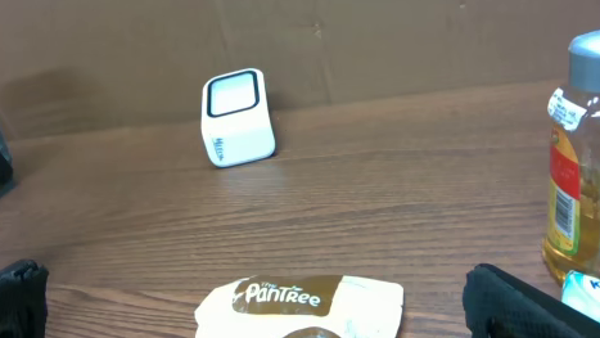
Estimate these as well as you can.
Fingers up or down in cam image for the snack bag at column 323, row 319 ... Down.
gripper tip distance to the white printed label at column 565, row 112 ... 22.1 cm.
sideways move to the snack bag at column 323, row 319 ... 3.5 cm right.
